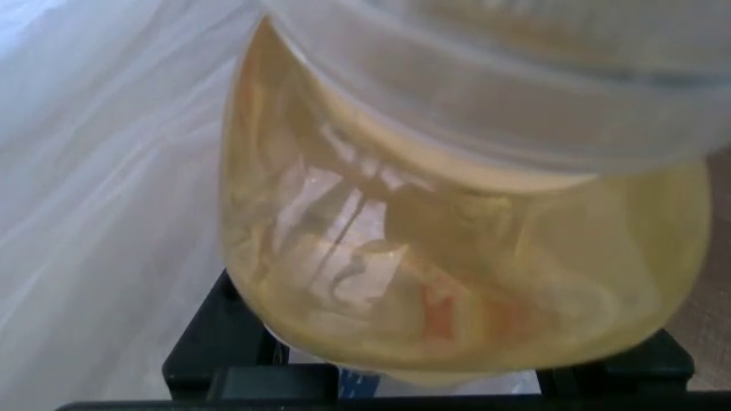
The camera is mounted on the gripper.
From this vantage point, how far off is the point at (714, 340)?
Around 7.0 inches.
